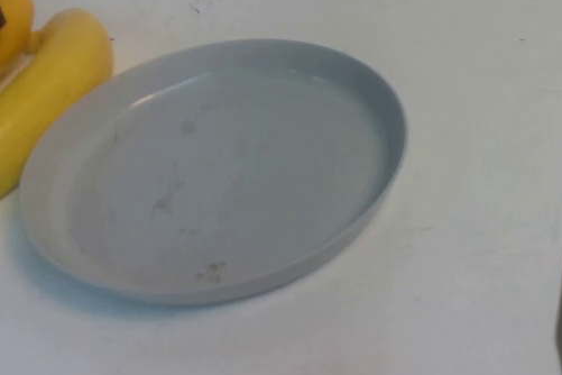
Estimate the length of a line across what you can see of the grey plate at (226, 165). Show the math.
Physical span ≈ 18.5 cm
Opposite edges: (24, 224), (404, 122)
Span in the image = √((404 - 24)² + (224 - 122)²) = 393 px
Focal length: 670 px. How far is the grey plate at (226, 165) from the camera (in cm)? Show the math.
Depth = focal length × physical span / span in the image = 670 × 18.5 / 393 = 31.5 cm
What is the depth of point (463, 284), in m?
0.279
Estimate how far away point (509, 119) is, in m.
0.355
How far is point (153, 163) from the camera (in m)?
0.350
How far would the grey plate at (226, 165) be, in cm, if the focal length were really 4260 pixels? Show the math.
Depth = focal length × physical span / span in the image = 4260 × 18.5 / 393 = 200.5 cm
